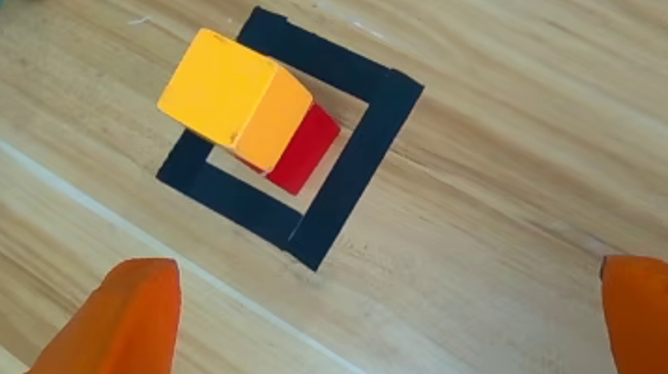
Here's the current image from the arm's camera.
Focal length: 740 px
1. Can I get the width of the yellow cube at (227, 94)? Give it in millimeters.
52 mm, roughly.
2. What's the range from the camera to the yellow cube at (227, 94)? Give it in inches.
The camera is 11.2 in from the yellow cube at (227, 94).
